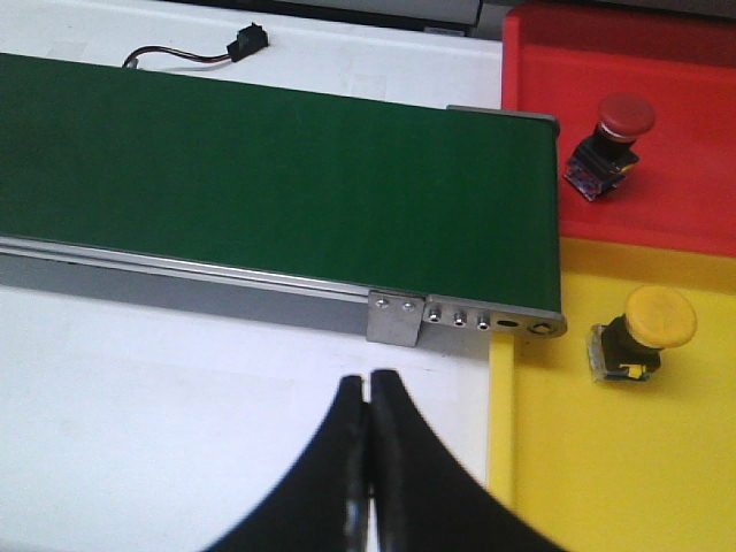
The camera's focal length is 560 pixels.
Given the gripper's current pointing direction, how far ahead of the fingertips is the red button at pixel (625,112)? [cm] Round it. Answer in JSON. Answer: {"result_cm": 30}
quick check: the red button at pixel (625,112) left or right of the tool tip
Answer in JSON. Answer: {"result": "right"}
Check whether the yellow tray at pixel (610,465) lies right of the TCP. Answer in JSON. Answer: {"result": true}
